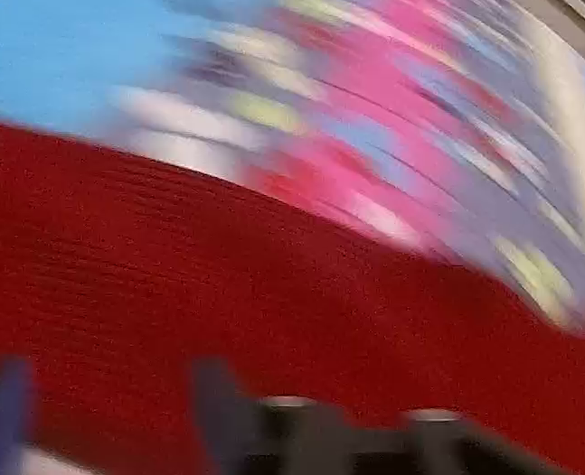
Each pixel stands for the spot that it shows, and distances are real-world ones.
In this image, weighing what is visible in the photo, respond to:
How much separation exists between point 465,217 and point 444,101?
0.559 feet

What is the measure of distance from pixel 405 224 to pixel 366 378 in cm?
16.2

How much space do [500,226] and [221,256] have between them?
0.308 meters

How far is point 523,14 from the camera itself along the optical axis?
123.6 centimetres

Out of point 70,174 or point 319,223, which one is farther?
point 319,223

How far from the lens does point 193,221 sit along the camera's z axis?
29.5 cm

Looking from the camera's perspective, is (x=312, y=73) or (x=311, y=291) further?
(x=312, y=73)

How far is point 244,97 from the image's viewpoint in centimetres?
42.3

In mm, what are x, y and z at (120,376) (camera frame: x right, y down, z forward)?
(-59, 49, 227)

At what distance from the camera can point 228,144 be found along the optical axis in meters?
0.378

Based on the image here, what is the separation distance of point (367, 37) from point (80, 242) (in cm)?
44.2

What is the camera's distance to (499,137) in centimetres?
65.6

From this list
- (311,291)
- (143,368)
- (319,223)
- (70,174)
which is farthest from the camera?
(319,223)

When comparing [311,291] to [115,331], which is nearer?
[115,331]

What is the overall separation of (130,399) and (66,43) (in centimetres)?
21.6

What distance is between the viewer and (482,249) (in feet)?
1.574

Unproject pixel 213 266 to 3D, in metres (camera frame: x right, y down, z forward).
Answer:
(-0.033, 0.012, 0.285)

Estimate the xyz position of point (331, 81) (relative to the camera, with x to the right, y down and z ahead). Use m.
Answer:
(0.033, -0.119, 0.513)

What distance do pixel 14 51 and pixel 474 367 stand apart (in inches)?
11.51

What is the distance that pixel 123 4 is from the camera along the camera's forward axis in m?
0.410

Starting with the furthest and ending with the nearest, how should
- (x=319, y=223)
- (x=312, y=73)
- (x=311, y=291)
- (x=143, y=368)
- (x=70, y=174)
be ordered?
1. (x=312, y=73)
2. (x=319, y=223)
3. (x=311, y=291)
4. (x=70, y=174)
5. (x=143, y=368)

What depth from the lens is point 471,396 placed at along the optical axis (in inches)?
13.07

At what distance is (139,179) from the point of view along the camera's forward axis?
0.292 m
